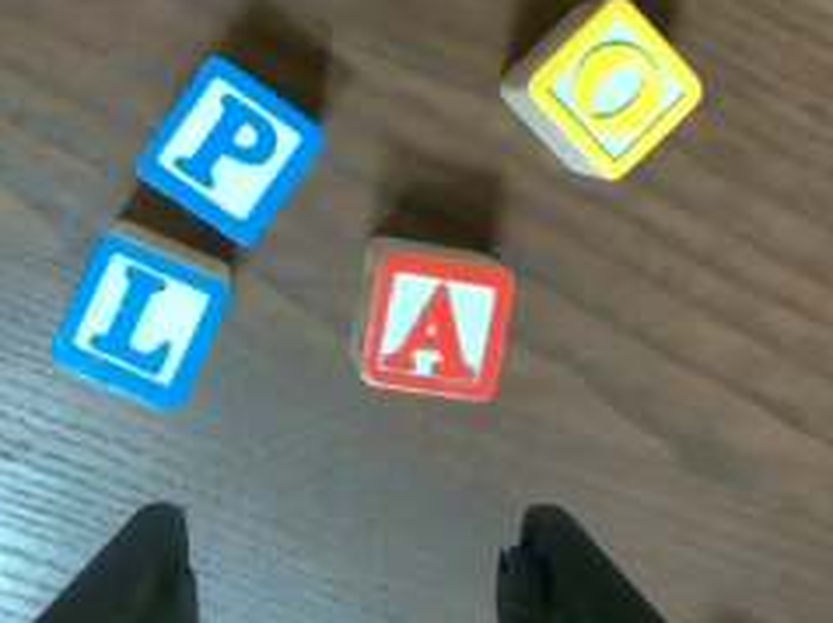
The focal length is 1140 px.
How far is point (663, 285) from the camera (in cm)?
28.1
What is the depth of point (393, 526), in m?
0.279
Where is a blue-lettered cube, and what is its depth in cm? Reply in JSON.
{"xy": [236, 148], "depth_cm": 24.0}
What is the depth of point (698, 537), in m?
0.286
